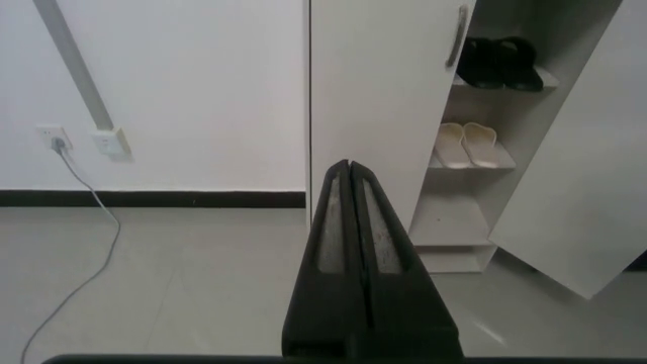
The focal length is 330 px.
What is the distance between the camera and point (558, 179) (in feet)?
2.149

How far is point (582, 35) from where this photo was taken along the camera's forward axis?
21.87 inches

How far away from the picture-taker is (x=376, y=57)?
19.90 inches

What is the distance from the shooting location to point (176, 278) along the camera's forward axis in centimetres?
89.9

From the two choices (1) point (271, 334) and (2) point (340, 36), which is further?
(1) point (271, 334)

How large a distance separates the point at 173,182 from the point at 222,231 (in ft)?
0.691

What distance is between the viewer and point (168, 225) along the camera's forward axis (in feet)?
3.366

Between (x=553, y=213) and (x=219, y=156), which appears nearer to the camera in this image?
(x=553, y=213)

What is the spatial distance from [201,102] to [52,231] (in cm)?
64.3

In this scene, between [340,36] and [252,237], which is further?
[252,237]

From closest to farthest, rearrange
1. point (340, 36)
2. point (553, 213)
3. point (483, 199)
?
point (340, 36) → point (553, 213) → point (483, 199)

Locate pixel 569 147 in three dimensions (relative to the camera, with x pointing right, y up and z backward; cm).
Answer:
(45.8, 7.0, -61.3)

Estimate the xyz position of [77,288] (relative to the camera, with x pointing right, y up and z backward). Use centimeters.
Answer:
(-64.1, -27.2, -87.5)

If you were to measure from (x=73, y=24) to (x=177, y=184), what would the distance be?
1.529 feet

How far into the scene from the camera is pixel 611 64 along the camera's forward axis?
0.520 metres

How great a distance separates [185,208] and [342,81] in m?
0.760

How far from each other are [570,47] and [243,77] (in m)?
0.662

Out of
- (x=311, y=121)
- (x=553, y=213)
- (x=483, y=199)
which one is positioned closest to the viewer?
(x=311, y=121)

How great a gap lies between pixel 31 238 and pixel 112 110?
19.58 inches

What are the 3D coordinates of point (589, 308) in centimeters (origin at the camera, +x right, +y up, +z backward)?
(70.6, -32.5, -87.4)

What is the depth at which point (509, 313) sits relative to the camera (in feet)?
2.812

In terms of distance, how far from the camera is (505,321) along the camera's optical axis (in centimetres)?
84.3

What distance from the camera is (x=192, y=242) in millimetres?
986
